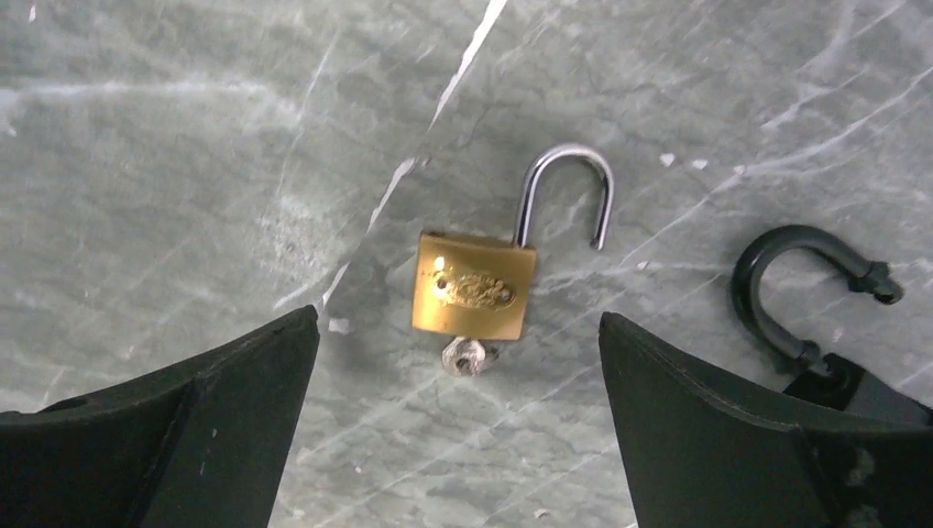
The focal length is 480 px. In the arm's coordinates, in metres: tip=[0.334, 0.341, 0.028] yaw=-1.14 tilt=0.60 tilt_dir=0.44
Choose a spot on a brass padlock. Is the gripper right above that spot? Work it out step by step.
Brass padlock: pixel (474, 272)
Spot straight below the gripper: (457, 318)
Gap right in the picture ≈ 0.005 m
Gap up in the picture ≈ 0.015 m
Picture right, in the arm's axes = (cos(yaw), sin(yaw)) = (cos(-1.14), sin(-1.14)) = (0.418, -0.909)
Picture up, in the arm's axes = (-sin(yaw), cos(yaw)) = (0.909, 0.418)
Move = gap right * picture right + gap up * picture up = 0.005 * (0.418, -0.909) + 0.015 * (0.909, 0.418) = (0.016, 0.002) m
Goal = tip + move = (0.334, 0.341) + (0.016, 0.002) = (0.350, 0.343) m
Distance to move = sqrt(0.016^2 + 0.002^2) = 0.016 m
Lined up (within 0.02 m)? 0.016 < 0.02, so yes
